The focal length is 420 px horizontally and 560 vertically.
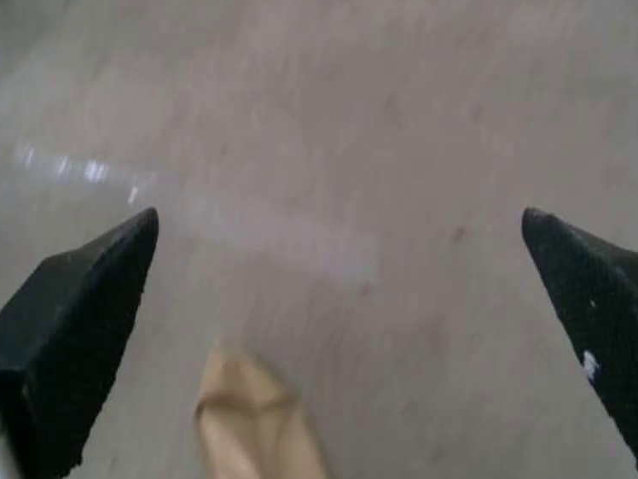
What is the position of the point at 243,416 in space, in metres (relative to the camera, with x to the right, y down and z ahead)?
(-0.059, 0.102, 0.327)

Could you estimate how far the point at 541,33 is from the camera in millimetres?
551

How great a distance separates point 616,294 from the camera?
0.09m

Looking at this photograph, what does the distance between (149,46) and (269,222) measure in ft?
1.20

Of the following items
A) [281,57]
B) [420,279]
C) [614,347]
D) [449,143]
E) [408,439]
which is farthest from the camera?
[281,57]

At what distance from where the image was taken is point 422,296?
387 millimetres

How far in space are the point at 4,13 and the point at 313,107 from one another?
0.67 m

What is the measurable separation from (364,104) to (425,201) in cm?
13.8

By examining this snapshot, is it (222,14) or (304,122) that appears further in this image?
(222,14)

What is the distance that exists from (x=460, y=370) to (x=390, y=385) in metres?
0.06

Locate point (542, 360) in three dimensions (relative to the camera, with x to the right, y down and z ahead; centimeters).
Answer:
(18.0, 7.3, 34.8)

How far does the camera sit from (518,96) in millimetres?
499

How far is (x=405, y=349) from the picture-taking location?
363 millimetres

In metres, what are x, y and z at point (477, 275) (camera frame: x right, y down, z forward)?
(0.144, 0.024, 0.391)

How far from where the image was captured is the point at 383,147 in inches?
19.06

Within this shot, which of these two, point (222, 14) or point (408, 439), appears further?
point (222, 14)

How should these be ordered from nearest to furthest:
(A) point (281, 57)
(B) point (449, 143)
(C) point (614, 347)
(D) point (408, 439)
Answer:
(C) point (614, 347)
(D) point (408, 439)
(B) point (449, 143)
(A) point (281, 57)

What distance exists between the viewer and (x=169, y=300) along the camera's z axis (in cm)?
41.1

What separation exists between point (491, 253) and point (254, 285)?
227 millimetres

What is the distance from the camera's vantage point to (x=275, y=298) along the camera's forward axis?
40.1cm

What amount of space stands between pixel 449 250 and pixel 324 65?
0.28 meters

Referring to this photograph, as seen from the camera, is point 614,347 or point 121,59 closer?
point 614,347

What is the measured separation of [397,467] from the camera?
319mm
